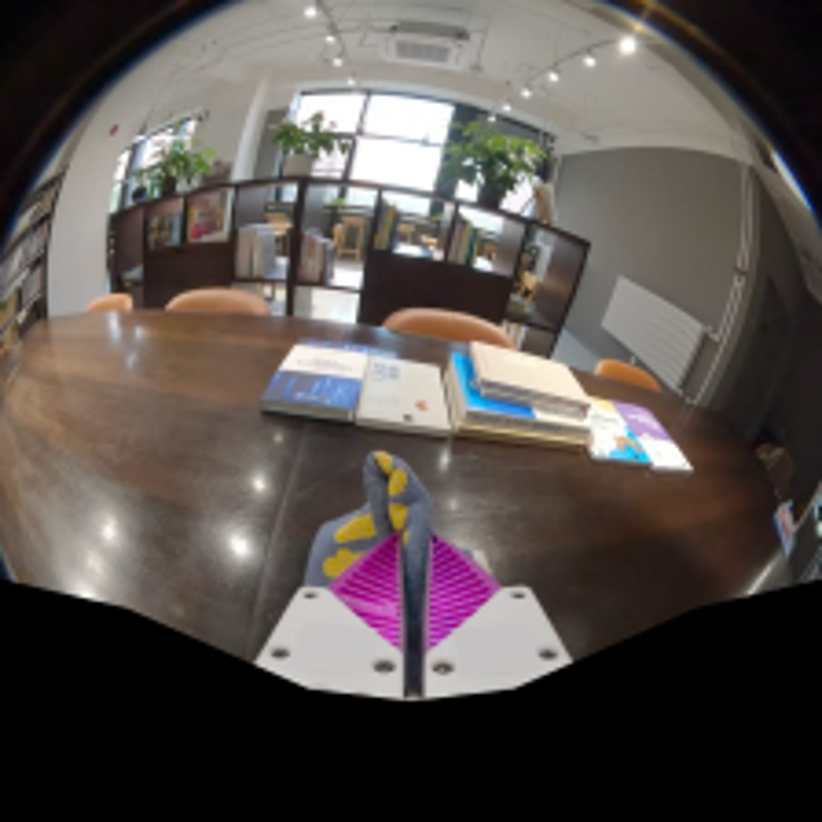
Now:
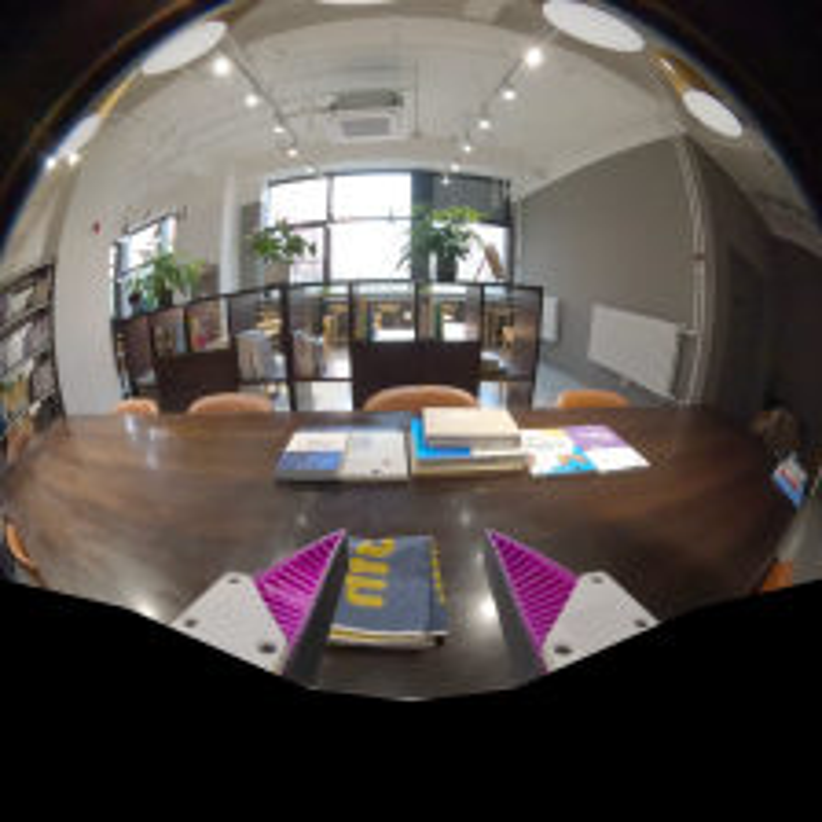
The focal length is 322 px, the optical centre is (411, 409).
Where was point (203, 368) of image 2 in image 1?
[195, 261]
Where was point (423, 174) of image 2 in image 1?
[468, 109]
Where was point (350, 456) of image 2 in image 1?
[370, 390]
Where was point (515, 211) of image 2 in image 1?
[554, 165]
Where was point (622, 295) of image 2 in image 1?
[651, 276]
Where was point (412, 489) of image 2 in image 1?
[450, 450]
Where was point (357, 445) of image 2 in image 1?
[380, 375]
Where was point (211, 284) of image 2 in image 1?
[220, 181]
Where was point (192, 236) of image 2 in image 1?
[211, 136]
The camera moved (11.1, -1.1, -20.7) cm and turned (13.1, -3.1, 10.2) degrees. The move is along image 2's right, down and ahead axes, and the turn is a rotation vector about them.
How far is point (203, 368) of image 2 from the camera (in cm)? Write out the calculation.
Match in image 1: (195, 261)
Lens distortion: too large to triangulate
Depth by eye: about 177.1 cm
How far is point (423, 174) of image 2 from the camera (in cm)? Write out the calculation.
Match in image 1: (468, 109)
Lens distortion: too large to triangulate
Depth by eye: about 481.8 cm
